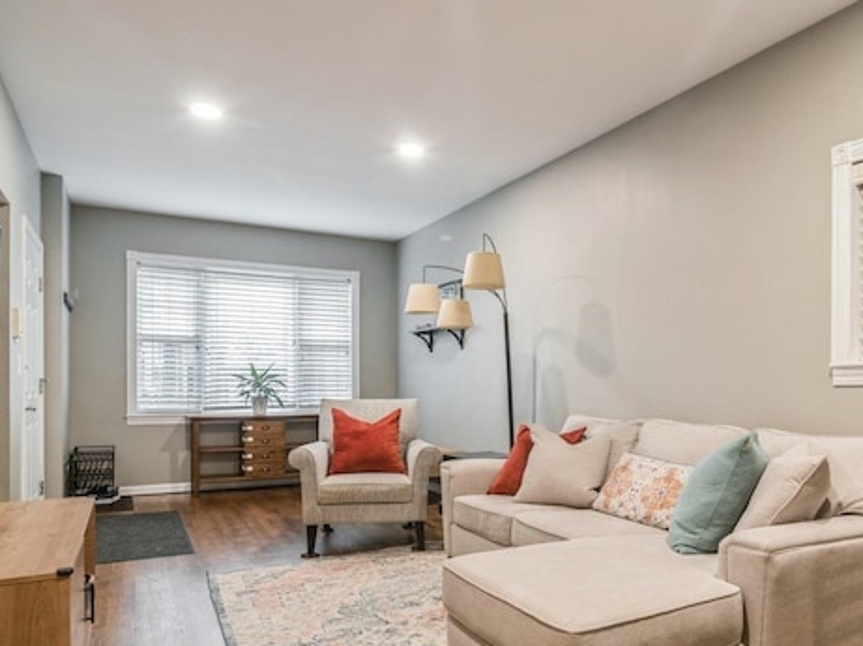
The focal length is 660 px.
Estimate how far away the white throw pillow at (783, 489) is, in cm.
215.4
